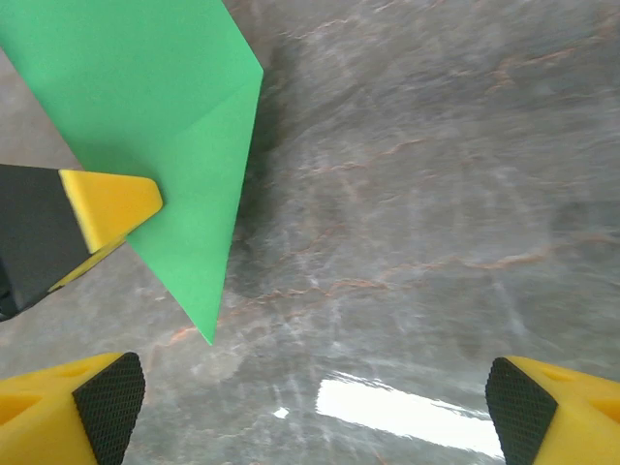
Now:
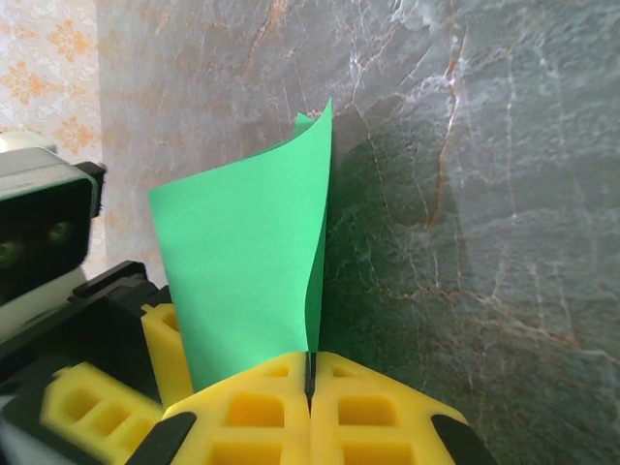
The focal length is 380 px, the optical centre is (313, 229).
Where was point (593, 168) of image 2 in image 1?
[325, 107]
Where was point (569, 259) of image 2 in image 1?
[324, 139]
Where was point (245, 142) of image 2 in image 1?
hidden
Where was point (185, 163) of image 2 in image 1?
hidden
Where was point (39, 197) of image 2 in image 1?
moved
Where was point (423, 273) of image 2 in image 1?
[277, 169]
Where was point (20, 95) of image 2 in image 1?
out of view
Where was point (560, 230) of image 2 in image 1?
[320, 130]
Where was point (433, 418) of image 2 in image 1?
on the gripper
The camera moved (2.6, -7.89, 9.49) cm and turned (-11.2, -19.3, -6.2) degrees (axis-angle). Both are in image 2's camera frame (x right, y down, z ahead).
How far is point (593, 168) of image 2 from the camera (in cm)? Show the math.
Same point in image 1: (325, 107)
Lens distortion: small
Corrected for the turn = (325, 107) rotated by (11.2, 19.3, 6.2) degrees = (488, 14)
Shift in y = 14 - 168 = -154 px
Pixels from centre = 14 - 229 = -215 px
Depth = (focal length * move down - pixels from centre * move ahead) / shift = (380 * (-7.89) - (-215) * 9.49) / (-154) = (-2998.2 - (-2040.35)) / (-154) = -957.85 / (-154) = 6.2 cm
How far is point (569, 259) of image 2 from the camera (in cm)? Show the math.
Same point in image 1: (324, 139)
Lens distortion: small
Corrected for the turn = (324, 139) rotated by (11.2, 19.3, 6.2) degrees = (481, 54)
Shift in y = 54 - 259 = -205 px
Pixels from centre = 54 - 229 = -175 px
Depth = (focal length * move down - pixels from centre * move ahead) / shift = (380 * (-7.89) - (-175) * 9.49) / (-205) = (-2998.2 - (-1660.75)) / (-205) = -1337.45 / (-205) = 6.5 cm
